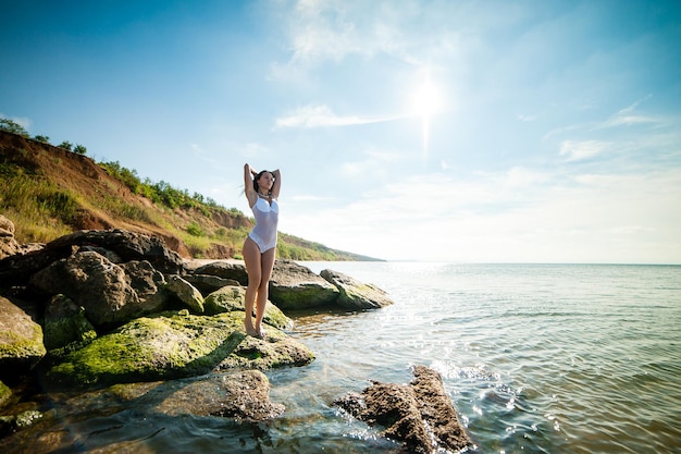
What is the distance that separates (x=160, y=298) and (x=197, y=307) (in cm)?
72

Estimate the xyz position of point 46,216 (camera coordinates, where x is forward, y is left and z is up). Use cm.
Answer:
(1545, 1507, 56)

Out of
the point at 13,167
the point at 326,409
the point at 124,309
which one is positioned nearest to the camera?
the point at 326,409

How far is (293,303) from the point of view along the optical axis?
34.0 ft

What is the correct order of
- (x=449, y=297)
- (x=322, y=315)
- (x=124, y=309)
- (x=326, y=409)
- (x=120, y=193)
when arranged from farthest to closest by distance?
(x=120, y=193), (x=449, y=297), (x=322, y=315), (x=124, y=309), (x=326, y=409)

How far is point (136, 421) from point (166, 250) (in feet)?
20.1

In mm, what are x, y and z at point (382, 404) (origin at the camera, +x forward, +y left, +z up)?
(3381, -469, -1987)

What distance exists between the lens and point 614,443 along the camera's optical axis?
10.5 ft

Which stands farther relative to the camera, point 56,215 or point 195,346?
point 56,215

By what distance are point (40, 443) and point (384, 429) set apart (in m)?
3.00

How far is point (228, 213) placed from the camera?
1778 inches

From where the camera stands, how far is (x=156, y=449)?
255 centimetres

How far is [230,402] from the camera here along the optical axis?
3.34 metres

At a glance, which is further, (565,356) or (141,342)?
(565,356)

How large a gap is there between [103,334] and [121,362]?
1.32 m

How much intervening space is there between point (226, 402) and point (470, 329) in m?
6.91

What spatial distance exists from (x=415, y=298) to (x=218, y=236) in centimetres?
2713

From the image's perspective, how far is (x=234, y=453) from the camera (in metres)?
2.55

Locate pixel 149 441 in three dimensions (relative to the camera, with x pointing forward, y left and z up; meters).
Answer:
(2.64, 1.67, -1.88)

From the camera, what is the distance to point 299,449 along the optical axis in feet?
8.83

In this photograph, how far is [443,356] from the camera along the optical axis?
19.0ft

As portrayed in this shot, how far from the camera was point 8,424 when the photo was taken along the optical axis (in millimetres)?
2703
